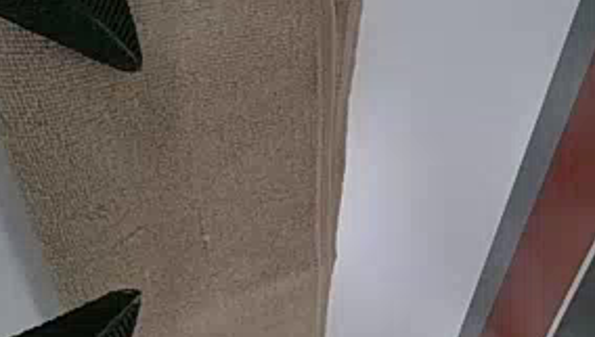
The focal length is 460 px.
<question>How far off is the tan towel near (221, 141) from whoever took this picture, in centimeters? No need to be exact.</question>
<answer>25cm</answer>
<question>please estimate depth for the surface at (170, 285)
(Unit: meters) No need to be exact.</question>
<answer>0.27m</answer>
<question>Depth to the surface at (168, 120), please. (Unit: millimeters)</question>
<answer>229mm</answer>
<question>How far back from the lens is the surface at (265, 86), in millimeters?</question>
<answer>245mm</answer>
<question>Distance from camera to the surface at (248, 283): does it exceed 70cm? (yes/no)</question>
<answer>No</answer>
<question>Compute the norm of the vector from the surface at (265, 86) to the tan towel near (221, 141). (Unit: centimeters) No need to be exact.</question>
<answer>4cm</answer>
